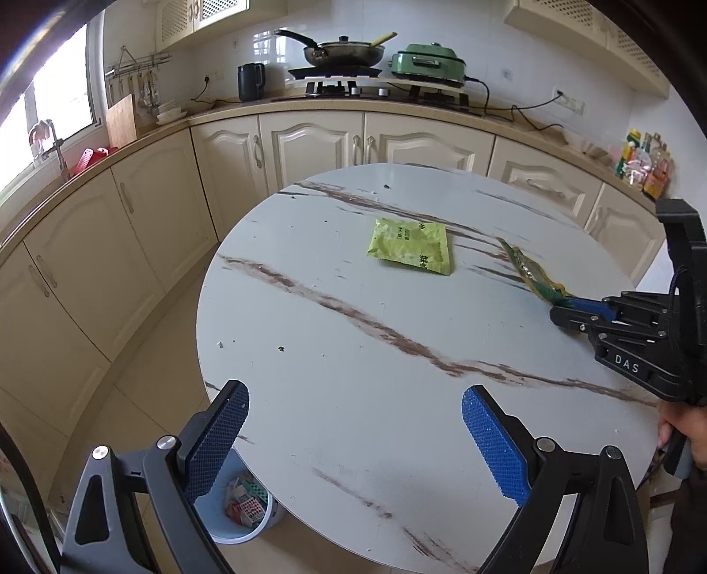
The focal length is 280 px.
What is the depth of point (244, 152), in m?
0.927
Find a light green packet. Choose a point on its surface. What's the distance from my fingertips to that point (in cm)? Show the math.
Where the fingertips would meet: pixel (353, 385), depth ≈ 13.1 cm
Light green packet: pixel (416, 243), depth ≈ 27.1 cm
Forward = object depth - fingertip depth = 27.1 - 13.1 = 14.0 cm
Right of the fingertips ≈ 6.3 cm
Down from the fingertips ≈ -10.3 cm
Straight-line distance = sqrt(forward^2 + right^2 + down^2) = sqrt(14.0^2 + 6.3^2 + (-10.3)^2) = 18.5 cm
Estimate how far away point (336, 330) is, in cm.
20.6
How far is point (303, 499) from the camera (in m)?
0.127
